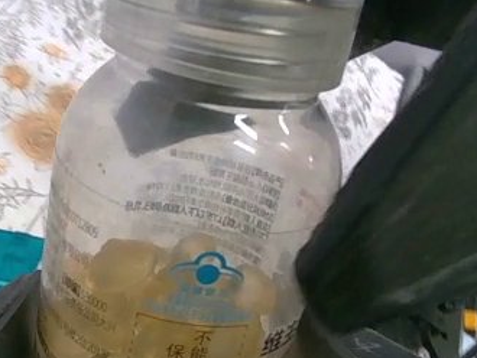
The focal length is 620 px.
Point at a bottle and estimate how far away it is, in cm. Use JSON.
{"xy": [190, 234], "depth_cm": 9.1}
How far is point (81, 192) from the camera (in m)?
0.095
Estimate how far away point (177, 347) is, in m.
0.099
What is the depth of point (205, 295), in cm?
9.4
